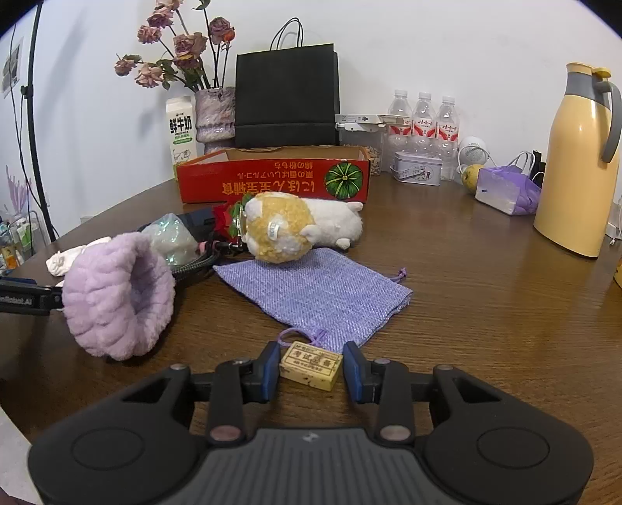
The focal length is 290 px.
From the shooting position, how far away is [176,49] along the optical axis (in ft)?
1.493

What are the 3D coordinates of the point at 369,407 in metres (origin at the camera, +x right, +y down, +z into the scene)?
(0.031, 0.069, 0.143)

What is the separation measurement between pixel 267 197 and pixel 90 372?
192mm

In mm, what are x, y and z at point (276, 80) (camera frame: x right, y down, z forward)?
(-86, -478, 568)

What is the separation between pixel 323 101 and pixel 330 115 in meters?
0.040

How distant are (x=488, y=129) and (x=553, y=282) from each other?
575mm

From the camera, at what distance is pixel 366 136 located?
0.605 m

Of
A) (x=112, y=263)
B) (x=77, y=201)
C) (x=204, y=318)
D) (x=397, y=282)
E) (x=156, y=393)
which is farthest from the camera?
(x=77, y=201)

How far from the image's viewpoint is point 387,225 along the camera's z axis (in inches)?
14.40

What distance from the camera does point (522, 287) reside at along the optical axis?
0.240m

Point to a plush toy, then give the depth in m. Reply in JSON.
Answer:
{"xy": [280, 227], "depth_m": 0.212}

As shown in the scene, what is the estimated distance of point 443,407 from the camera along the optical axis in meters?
0.069

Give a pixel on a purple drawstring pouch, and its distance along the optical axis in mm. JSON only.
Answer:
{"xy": [315, 291], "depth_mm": 222}

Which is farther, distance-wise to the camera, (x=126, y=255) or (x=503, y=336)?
(x=503, y=336)

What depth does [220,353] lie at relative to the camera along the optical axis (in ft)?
0.582

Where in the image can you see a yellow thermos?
(575, 162)

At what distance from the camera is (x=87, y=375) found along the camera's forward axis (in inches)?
5.90

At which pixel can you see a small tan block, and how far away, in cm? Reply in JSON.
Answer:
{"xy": [311, 369], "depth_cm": 15.2}

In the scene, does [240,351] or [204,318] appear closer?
[240,351]

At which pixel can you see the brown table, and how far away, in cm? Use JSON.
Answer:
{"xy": [486, 303], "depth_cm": 21.9}

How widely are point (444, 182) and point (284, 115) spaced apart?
421 millimetres

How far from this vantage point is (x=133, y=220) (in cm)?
42.9
